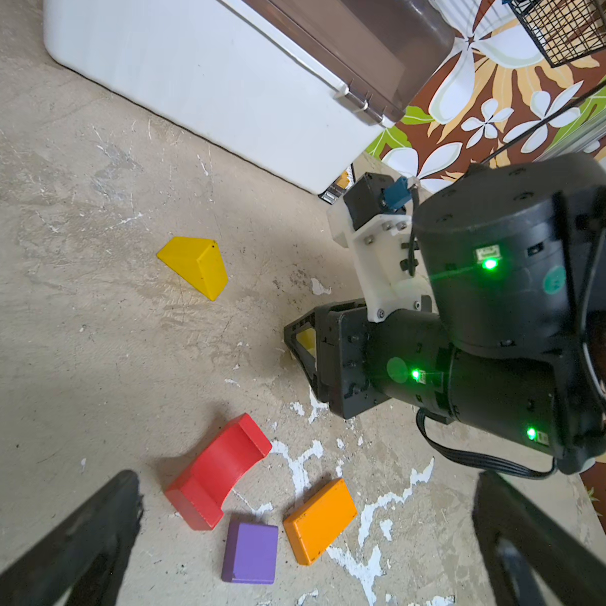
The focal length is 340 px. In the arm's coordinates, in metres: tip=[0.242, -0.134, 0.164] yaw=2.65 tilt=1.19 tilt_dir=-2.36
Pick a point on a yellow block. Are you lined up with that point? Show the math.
Yellow block: at (193, 255)
Where the gripper would land if lowered vertically: (141, 533)
Error right in the picture ≈ -0.014 m (measured in the arm's xy plane; from this camera angle, the point appears right of the landing spot)
Error up in the picture ≈ 0.173 m
Picture right, in the arm's axes = (cos(yaw), sin(yaw)) = (cos(2.65), sin(2.65)) = (-0.882, 0.472)
Picture up, in the arm's axes = (-sin(yaw), cos(yaw)) = (-0.472, -0.882)
Move = error right × picture right + error up × picture up = -0.014 × (-0.882, 0.472) + 0.173 × (-0.472, -0.882) = (-0.069, -0.159) m
Target = tip + move = (0.242, -0.134) + (-0.069, -0.159) = (0.173, -0.293) m
Distance to move = √((-0.069)² + (-0.159)²) = 0.173 m
Lined up (within 0.02 m)? 0.173 ≥ 0.02, so no
